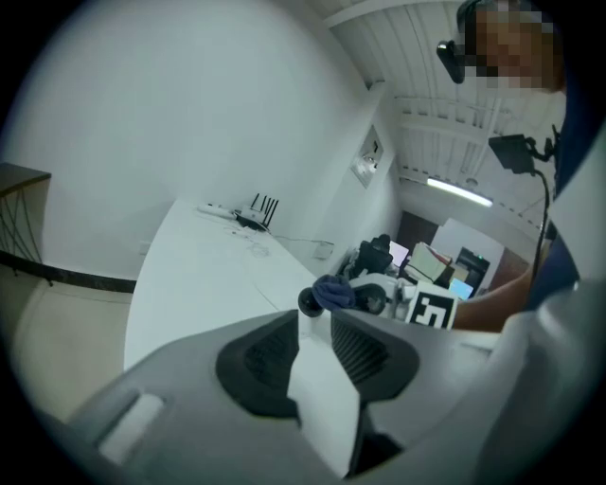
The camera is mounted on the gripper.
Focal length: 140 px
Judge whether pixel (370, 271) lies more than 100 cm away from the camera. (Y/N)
Y.
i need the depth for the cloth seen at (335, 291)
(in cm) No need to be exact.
Roughly 24 cm.
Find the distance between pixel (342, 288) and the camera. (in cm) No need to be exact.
Roughly 23 cm.
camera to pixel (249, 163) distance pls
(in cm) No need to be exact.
Roughly 91 cm.
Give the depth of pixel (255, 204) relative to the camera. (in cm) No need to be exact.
Roughly 108 cm.
